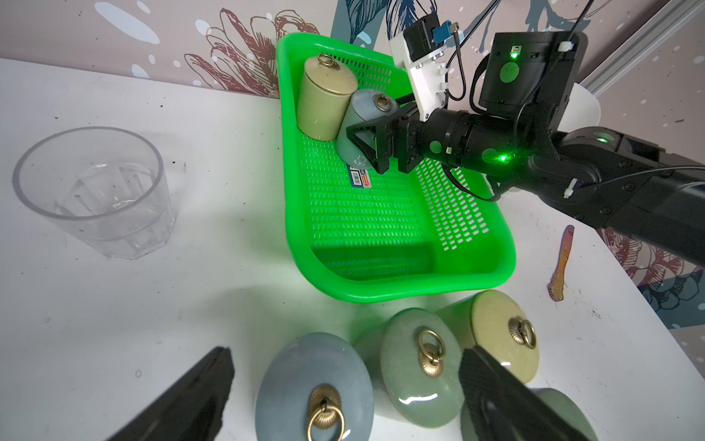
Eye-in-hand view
Q1. Which way — right or left — should the gripper move to line up with the sticker at (358, 175)?
A1. Right.

Q2. Assuming the gripper stays put, which way should the green basket at (405, 237) be moved to align with it? Answer left or right.
A2. Left.

Q3. Would a 700 mm advance of the gripper leave its fingertips short of the spot where they're even with the sticker at (358, 175)? (Y/N)
A3. N.

